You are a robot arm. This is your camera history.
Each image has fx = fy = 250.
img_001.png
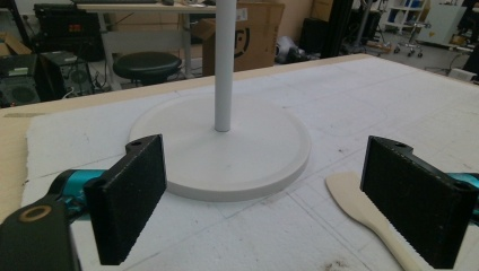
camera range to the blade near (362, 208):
0.22 m
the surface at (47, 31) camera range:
2.18 m
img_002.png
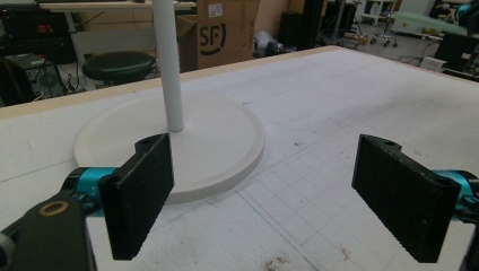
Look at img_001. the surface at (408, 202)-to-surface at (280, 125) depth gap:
0.24 m
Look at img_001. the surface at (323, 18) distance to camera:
2.92 m
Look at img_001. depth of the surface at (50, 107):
0.37 m
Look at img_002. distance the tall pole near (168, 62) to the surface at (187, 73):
0.25 m
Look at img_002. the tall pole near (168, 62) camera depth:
0.24 m
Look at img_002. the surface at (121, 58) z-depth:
1.08 m
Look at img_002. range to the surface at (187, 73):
0.49 m
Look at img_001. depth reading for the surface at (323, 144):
0.32 m
